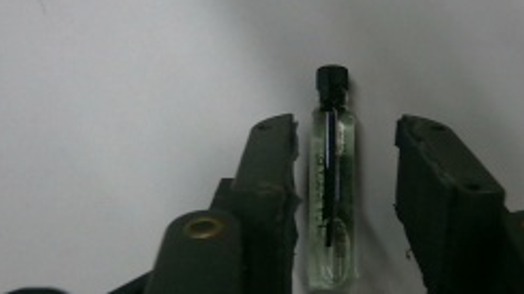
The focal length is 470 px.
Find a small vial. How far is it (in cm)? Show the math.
Position in the image: (333, 140)
Endpoints: (331, 67), (331, 288)
Size in the image = 288 - 67 = 221 px
Real size ≈ 5.2 cm
Distance from the camera = focal length · real size / size in the image = 470 · 5.2 / 221 = 11.1 cm
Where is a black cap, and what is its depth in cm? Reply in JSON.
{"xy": [333, 78], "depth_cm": 11.5}
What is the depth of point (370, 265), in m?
0.110
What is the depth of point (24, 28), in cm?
12.3
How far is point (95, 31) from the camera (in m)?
0.124
